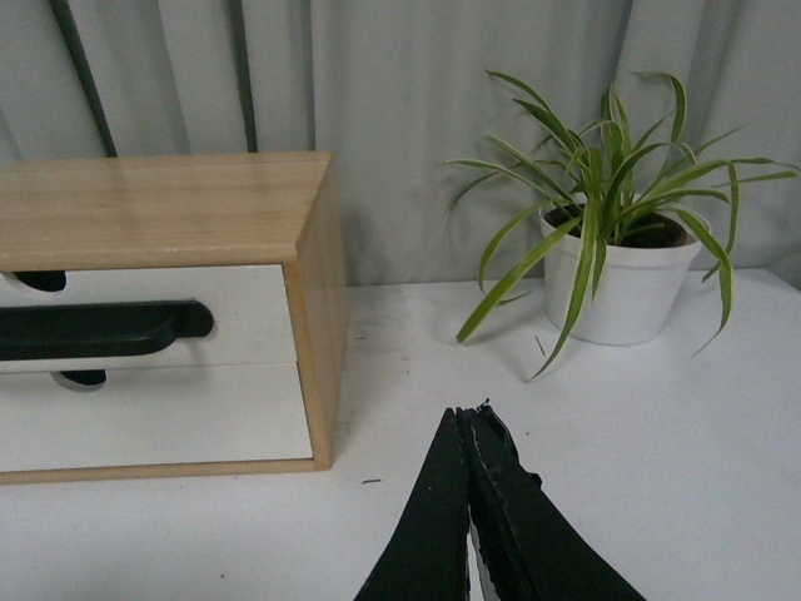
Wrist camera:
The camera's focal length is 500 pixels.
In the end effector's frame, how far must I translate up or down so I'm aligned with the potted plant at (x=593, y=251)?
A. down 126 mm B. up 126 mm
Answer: A.
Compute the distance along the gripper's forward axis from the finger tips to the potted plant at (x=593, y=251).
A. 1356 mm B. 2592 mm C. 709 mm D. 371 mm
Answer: D.
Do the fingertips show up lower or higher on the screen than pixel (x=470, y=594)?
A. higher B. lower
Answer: A.
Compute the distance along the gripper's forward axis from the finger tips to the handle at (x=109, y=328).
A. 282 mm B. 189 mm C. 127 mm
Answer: B.
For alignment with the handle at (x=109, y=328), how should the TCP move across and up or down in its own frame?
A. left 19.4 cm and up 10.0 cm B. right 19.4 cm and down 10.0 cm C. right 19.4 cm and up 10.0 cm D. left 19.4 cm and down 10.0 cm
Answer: D.
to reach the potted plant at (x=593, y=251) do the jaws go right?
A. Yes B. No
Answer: A.
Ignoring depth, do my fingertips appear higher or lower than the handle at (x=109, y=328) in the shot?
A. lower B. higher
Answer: A.
